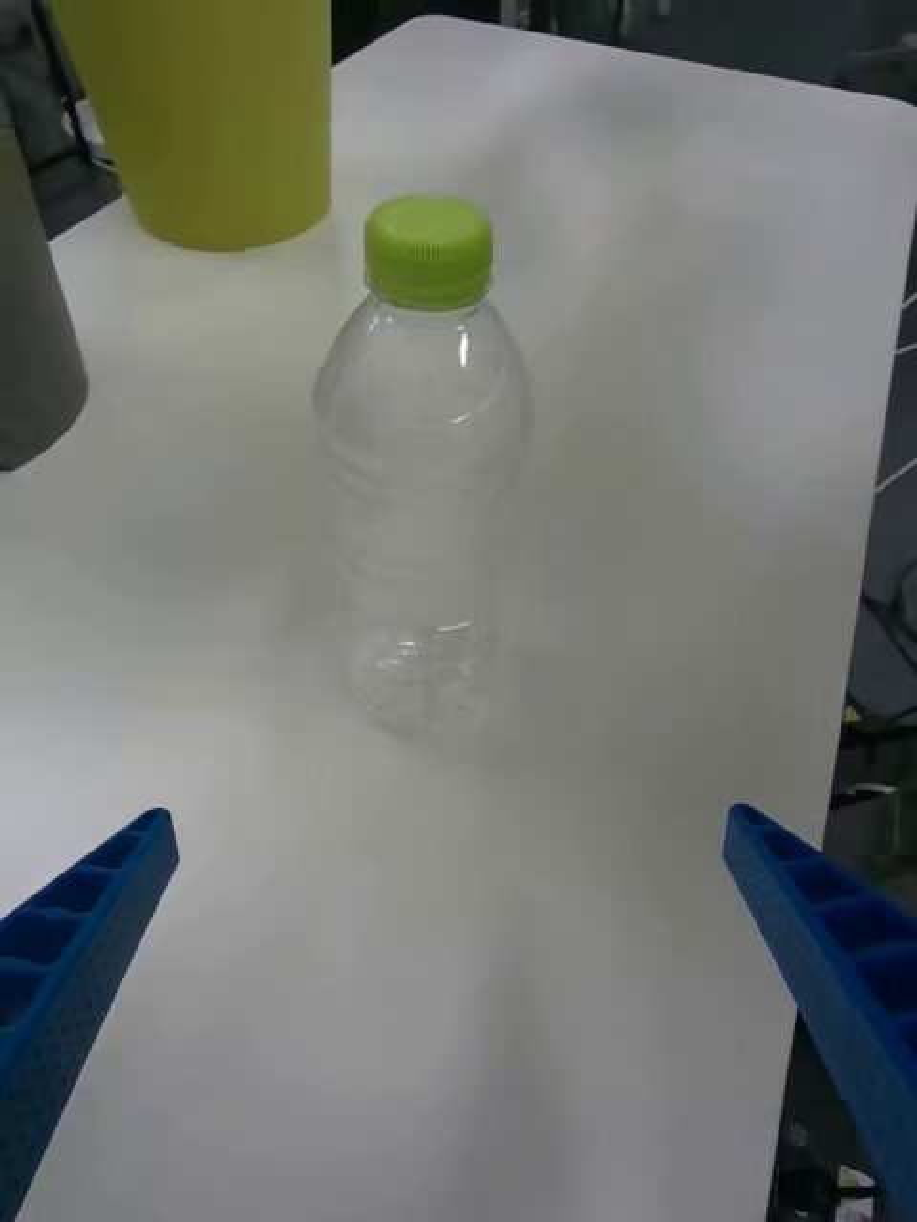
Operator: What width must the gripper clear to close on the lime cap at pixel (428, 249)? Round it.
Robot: The real width of the lime cap at pixel (428, 249) is roughly 0.03 metres.
